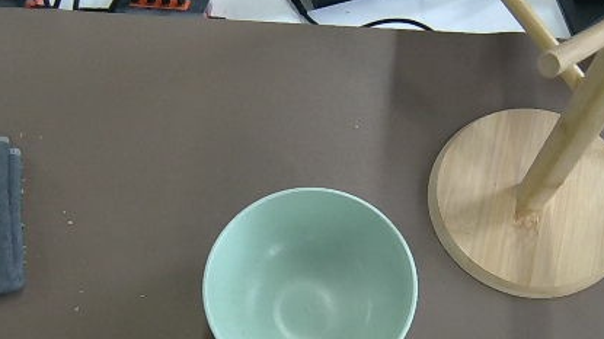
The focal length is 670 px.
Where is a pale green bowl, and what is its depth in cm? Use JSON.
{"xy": [310, 287], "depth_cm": 46.5}
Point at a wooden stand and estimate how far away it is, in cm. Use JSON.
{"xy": [530, 192], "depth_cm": 46.5}
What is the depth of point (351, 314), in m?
0.456
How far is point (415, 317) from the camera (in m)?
0.471
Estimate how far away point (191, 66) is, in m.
0.543
